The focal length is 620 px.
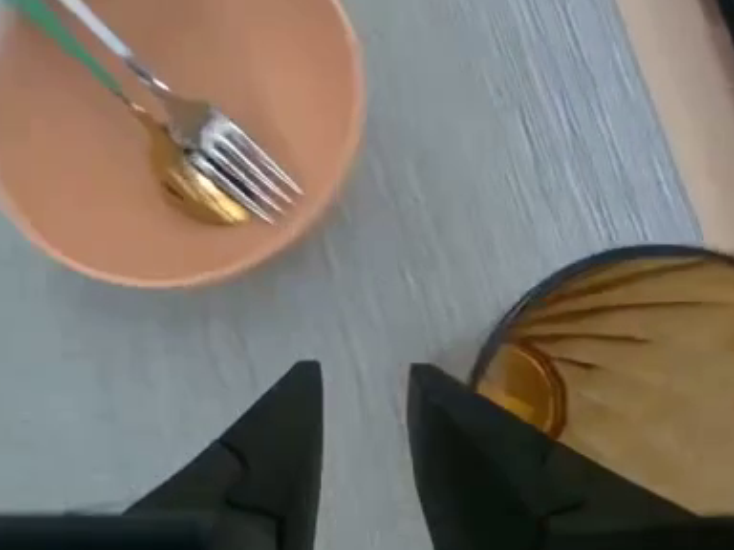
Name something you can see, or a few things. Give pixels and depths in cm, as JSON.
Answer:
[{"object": "spoon", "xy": [195, 201], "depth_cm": 28.8}, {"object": "fork", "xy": [195, 151], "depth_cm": 28.3}]

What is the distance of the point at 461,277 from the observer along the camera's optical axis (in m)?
0.329

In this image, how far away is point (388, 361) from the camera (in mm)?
318

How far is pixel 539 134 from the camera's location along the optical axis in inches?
13.71

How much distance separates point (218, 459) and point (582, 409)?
264 millimetres

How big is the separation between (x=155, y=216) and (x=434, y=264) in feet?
0.472

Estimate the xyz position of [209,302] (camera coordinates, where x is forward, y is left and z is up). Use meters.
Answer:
(0.326, 0.085, -0.015)

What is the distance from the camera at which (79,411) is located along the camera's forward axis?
31.1 centimetres

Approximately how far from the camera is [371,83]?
356 mm

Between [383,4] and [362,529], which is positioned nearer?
[362,529]

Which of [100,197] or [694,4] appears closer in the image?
[100,197]

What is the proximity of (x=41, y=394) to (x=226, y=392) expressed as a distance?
0.100 meters

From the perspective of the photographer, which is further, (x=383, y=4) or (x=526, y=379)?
(x=383, y=4)

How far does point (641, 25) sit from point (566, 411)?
0.223 metres

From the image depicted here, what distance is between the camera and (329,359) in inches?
12.53

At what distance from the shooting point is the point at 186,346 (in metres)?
0.320

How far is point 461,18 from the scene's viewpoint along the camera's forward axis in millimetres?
367

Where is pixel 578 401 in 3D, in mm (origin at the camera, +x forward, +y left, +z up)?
(302, -98, -60)
